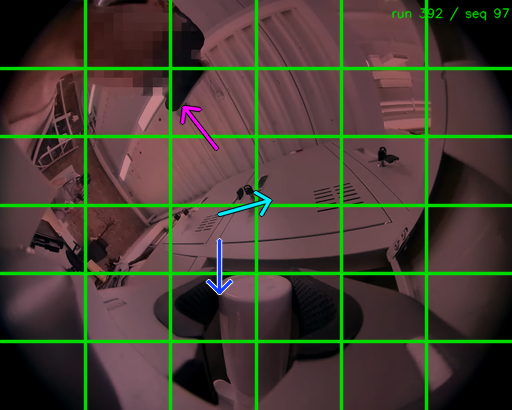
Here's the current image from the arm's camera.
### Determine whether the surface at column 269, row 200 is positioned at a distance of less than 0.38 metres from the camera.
yes

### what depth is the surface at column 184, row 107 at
About 0.96 metres.

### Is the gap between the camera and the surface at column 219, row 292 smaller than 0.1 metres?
yes

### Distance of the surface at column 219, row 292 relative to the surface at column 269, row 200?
My estimate is 0.20 metres.

